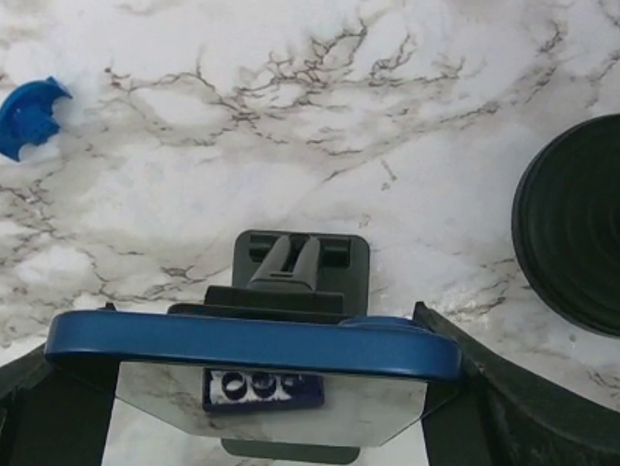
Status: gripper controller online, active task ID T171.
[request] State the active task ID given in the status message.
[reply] The active task ID is T171.
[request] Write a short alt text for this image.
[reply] A blue-edged phone on a dark stand, seen from above a marbled surface.
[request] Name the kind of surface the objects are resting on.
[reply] They are on a white surface with grey-brown marble-like veining.
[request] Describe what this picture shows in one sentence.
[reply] A blue-edged phone sits on a dark stand between the dark jaws of a gripper, over a white marble-patterned surface with a broken-looking blue piece at the left and a round dark object at the right.
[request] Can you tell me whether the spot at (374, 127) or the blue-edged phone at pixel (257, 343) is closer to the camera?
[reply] The blue-edged phone at pixel (257, 343)
